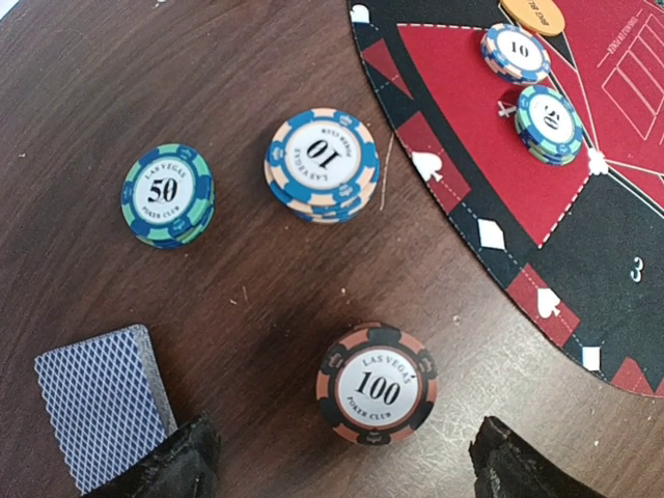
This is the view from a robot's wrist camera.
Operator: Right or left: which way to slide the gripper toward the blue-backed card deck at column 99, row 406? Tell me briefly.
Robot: Hmm, left.
